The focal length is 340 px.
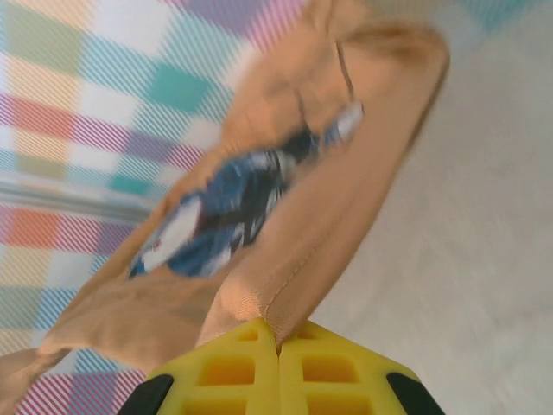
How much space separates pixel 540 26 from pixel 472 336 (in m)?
0.353

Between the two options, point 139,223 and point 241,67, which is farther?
point 139,223

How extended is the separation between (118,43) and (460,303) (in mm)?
532

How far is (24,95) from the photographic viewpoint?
1.681 feet

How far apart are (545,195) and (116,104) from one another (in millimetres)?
583

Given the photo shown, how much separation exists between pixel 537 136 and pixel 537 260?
131 millimetres

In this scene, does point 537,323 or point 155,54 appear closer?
point 537,323

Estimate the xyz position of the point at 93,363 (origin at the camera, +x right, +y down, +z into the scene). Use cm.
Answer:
(-38.9, 33.7, 73.2)

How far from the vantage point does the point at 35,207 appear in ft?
2.570

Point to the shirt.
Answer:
[285,199]

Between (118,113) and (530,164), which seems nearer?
(530,164)

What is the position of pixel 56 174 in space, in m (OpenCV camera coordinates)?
(-0.464, -0.074, 0.724)

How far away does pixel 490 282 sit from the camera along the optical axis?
1.210 feet

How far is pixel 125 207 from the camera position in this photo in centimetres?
87.7

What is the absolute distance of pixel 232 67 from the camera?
1.577 feet

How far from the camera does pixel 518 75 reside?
15.10 inches

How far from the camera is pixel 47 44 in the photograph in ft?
1.423

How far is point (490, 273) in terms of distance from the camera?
1.215 ft
